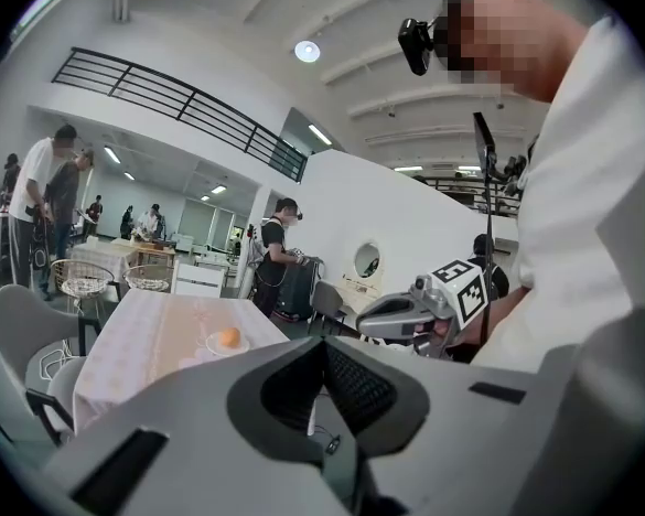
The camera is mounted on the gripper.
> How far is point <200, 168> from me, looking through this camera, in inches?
~121.8 inches
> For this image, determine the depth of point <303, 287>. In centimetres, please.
~267.6 centimetres
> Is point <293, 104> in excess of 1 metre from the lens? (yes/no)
Yes
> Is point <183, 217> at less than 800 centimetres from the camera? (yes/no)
Yes
